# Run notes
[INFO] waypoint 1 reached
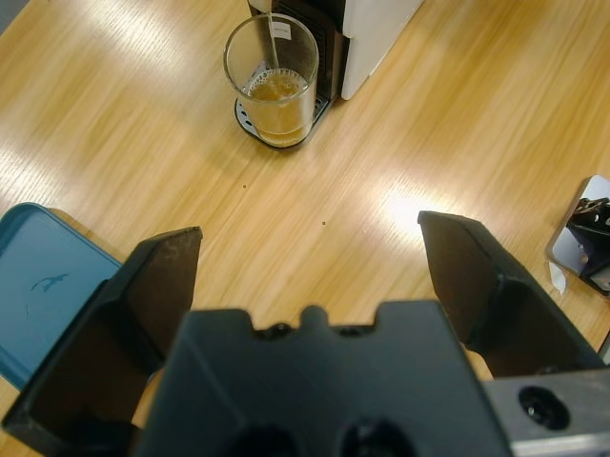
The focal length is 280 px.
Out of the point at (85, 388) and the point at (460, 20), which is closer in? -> point at (85, 388)
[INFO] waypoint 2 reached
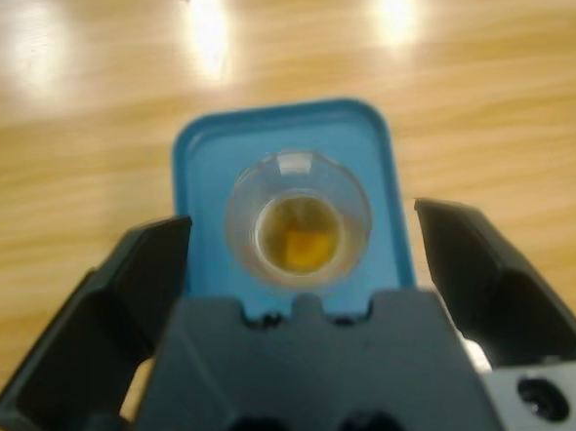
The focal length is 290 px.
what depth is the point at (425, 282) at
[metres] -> 0.210
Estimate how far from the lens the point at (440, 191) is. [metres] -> 0.223
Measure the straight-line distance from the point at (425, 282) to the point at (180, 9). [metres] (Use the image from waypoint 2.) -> 0.316
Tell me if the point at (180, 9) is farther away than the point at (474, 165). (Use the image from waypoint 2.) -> yes
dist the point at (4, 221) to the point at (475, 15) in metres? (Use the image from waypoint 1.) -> 0.590
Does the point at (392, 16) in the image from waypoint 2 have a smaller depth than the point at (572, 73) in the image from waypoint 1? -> yes
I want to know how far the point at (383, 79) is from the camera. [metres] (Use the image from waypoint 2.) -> 0.246
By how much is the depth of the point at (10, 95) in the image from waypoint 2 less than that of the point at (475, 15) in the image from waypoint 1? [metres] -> 0.057
